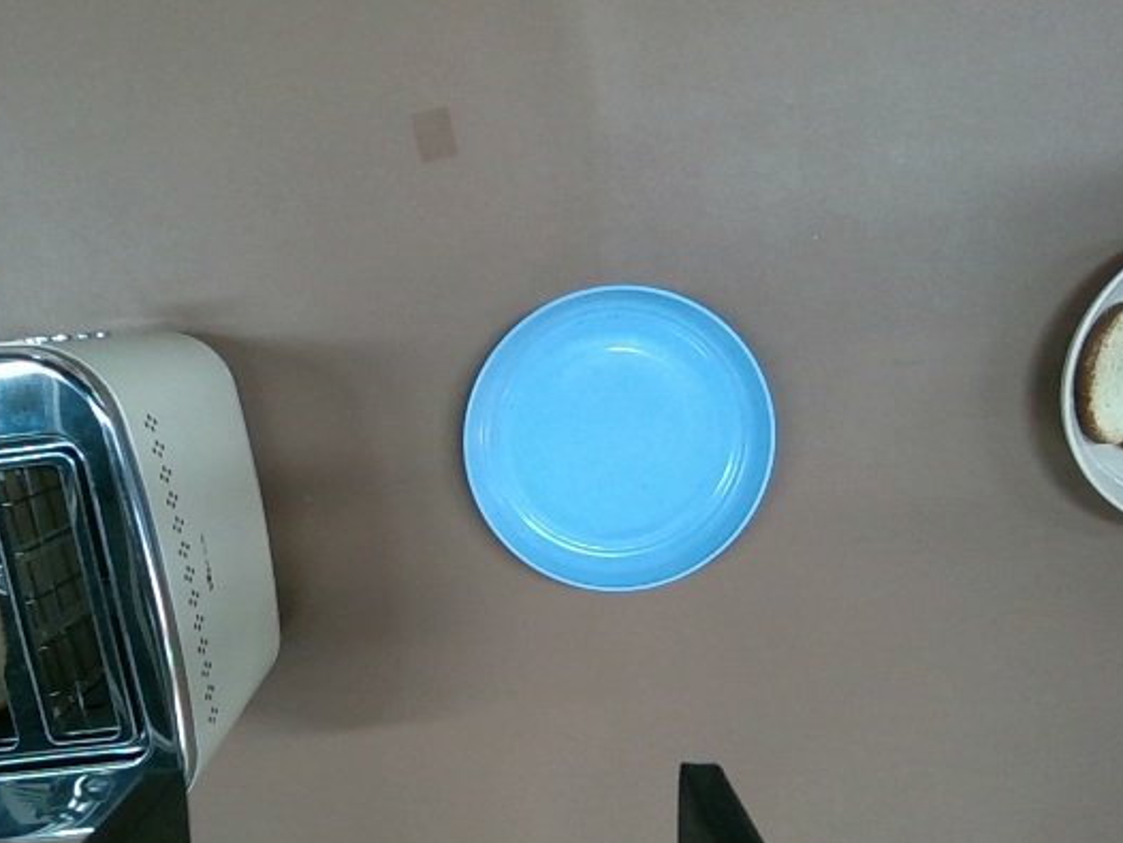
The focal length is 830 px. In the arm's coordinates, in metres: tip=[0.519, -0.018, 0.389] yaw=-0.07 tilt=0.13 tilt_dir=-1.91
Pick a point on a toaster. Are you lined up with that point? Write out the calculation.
Toaster: pixel (88, 455)
Where the gripper would land: (496, 437)
Error right in the image ≈ -0.180 m
Error up in the image ≈ 0.024 m (as if seen from straight overhead; perspective puts the point's pixel below the landing spot)
Image right, in the arm's axes = (cos(yaw), sin(yaw)) = (cos(-0.07), sin(-0.07)) = (0.998, -0.070)
Image up, in the arm's axes = (-sin(yaw), cos(yaw)) = (0.070, 0.998)
Move = error right × image right + error up × image up = -0.180 × (0.998, -0.070) + 0.024 × (0.070, 0.998) = (-0.178, 0.037) m
New position = tip + move = (0.519, -0.018) + (-0.178, 0.037) = (0.341, 0.019) m
Length of the move = √((-0.178)² + 0.037²) = 0.182 m
Lined up (within 0.02 m)? 0.182 ≥ 0.02, so no
